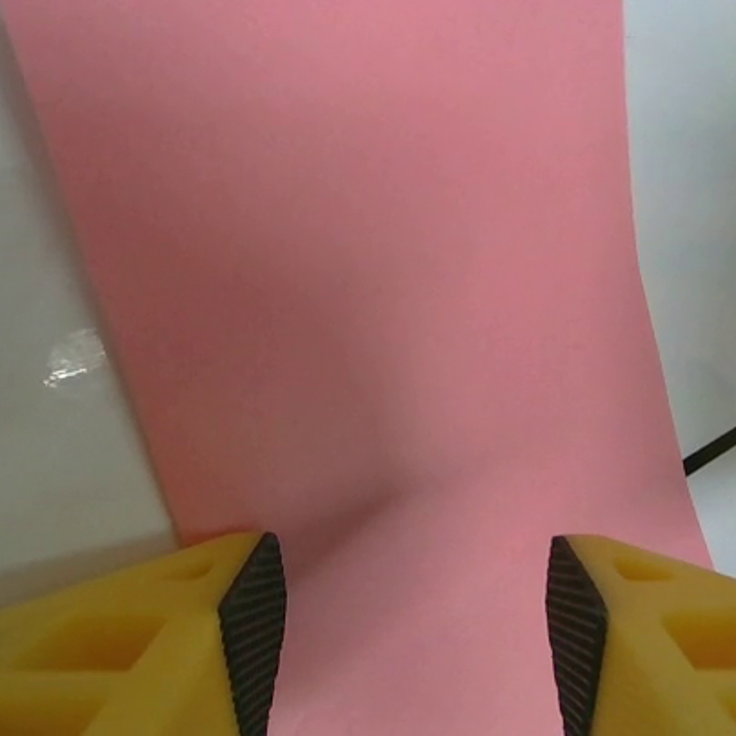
(1) Identify whether the pink paper @ (337, 137) is left or right of the gripper in the image.
[a] right [b] left
Solution: b
(2) How far in front of the end effector tip, along its axis, is the pink paper @ (337, 137)?
[a] 3.3 cm [b] 6.1 cm
Solution: a
(3) Determine the vertical component, in the gripper camera image, of the pink paper @ (337, 137)'s offset from the gripper's pointing line.
[a] 4.8 cm down [b] 4.8 cm up
Solution: b
